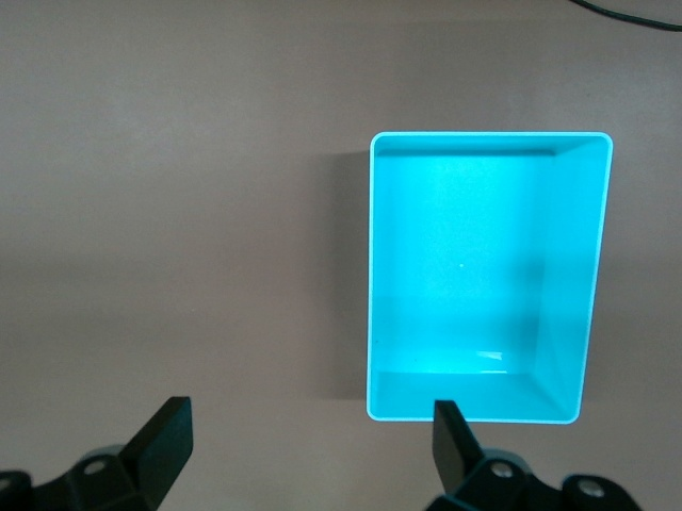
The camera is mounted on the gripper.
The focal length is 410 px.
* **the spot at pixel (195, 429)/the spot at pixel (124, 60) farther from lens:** The spot at pixel (195, 429).
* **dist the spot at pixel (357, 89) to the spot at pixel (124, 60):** 11 inches.
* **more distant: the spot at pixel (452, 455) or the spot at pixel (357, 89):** The spot at pixel (357, 89).
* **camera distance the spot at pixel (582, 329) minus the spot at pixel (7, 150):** -3 inches.
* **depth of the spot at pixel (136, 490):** 4 inches.
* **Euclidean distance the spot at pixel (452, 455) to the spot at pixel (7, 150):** 24 inches.
